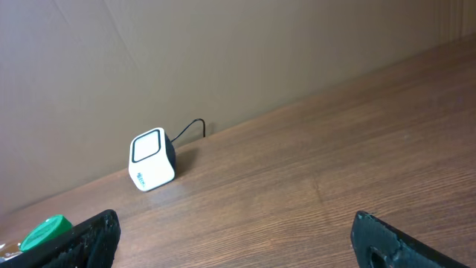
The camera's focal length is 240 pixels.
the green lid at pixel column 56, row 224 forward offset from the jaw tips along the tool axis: 20.8 centimeters
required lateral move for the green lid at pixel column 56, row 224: Left
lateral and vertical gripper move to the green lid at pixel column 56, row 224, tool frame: Left: 28.2 centimeters / down: 21.4 centimeters
